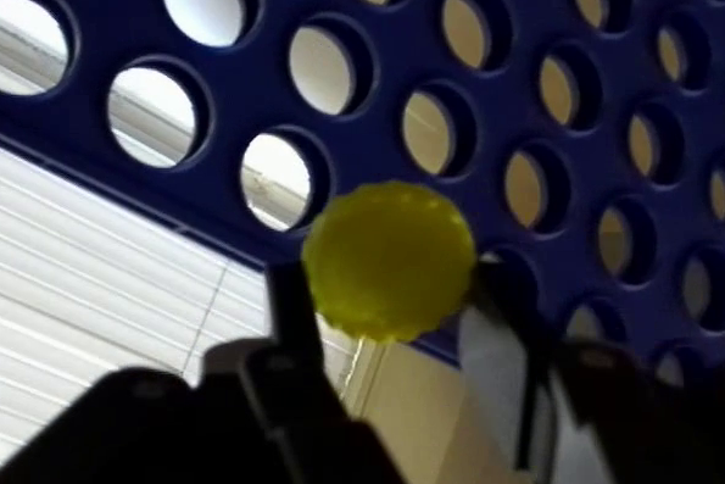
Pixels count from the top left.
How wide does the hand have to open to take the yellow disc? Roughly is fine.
roughly 0.03 metres
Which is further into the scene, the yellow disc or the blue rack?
the blue rack
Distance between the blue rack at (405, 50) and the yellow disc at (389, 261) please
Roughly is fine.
roughly 0.09 metres
